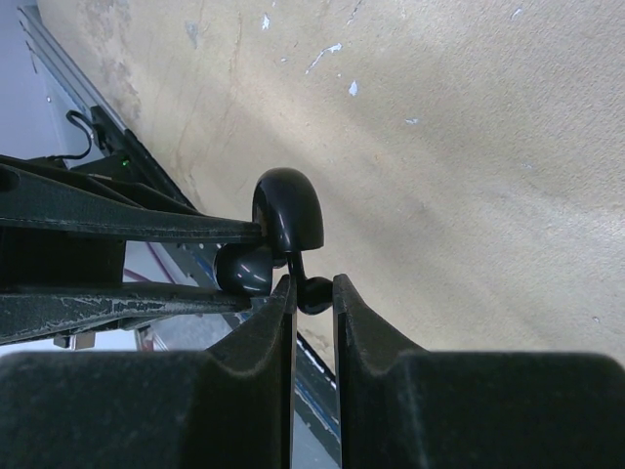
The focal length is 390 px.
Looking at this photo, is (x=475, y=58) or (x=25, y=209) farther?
(x=475, y=58)

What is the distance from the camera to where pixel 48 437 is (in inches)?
1.17

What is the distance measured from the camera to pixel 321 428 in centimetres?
39.9

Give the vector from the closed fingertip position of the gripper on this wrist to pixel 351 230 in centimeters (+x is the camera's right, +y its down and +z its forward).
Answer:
(2.2, -2.2, 9.5)

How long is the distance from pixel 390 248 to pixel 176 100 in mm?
235

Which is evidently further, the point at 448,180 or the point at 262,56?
the point at 262,56

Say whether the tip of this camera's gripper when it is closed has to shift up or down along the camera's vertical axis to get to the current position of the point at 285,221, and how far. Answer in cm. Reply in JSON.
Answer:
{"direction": "up", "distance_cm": 2.2}

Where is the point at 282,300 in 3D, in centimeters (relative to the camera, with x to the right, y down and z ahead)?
(-1.0, 1.7, 11.0)

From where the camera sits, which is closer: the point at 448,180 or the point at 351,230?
the point at 448,180

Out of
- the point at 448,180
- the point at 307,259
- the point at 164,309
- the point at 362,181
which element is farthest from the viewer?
the point at 307,259

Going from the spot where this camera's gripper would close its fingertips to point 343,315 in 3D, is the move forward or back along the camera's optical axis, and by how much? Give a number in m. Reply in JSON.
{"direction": "back", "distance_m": 0.051}

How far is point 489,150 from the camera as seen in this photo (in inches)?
6.30

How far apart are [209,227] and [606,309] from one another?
16.0 centimetres

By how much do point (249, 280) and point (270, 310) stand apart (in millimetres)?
33

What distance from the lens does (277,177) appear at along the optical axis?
0.142 meters

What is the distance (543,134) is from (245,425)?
5.74 inches

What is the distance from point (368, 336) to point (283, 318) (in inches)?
0.91

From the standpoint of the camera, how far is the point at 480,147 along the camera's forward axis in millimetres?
162

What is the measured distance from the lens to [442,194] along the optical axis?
186mm

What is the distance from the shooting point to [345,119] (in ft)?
0.684

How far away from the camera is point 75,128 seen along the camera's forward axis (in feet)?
1.994

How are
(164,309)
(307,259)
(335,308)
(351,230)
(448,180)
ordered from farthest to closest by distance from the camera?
(307,259), (351,230), (448,180), (164,309), (335,308)

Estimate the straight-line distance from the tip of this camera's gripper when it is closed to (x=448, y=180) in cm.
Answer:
8.2

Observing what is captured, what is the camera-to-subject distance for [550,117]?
0.456 ft

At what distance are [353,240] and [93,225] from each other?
156 millimetres

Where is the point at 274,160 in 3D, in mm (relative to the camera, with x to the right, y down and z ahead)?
(-31, -55, 270)

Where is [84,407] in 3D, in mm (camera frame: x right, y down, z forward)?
(-19, 14, 31)
